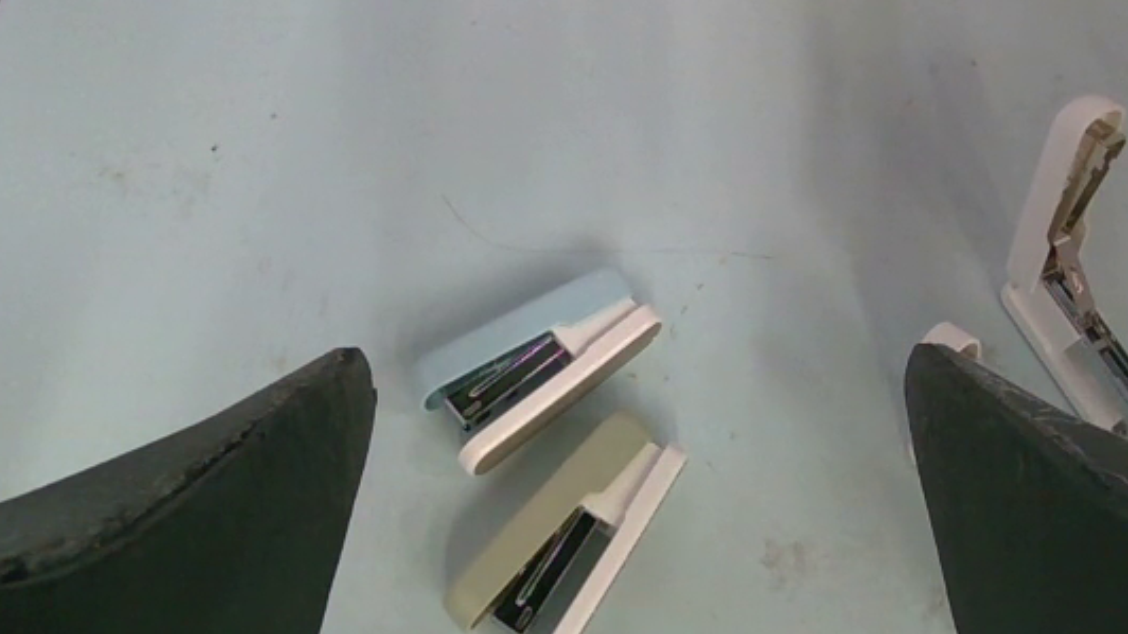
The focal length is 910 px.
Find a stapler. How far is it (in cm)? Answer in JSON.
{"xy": [512, 374], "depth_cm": 37.7}
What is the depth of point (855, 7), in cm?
54.2
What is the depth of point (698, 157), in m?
0.472
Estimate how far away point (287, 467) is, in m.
0.113
